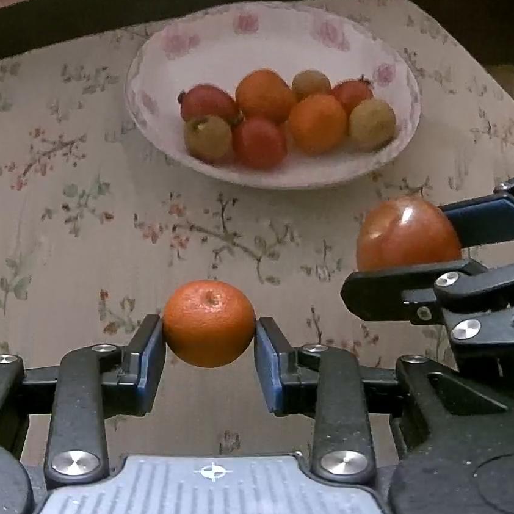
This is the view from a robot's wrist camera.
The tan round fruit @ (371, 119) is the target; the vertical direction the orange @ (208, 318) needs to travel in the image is up.
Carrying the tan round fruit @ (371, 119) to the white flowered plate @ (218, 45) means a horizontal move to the left in the frame.
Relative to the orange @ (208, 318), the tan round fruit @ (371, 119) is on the right in the image.
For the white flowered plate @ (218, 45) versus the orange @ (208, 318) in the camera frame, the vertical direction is up.
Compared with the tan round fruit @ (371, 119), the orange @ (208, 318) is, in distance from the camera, closer.
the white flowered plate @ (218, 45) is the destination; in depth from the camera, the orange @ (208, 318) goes farther
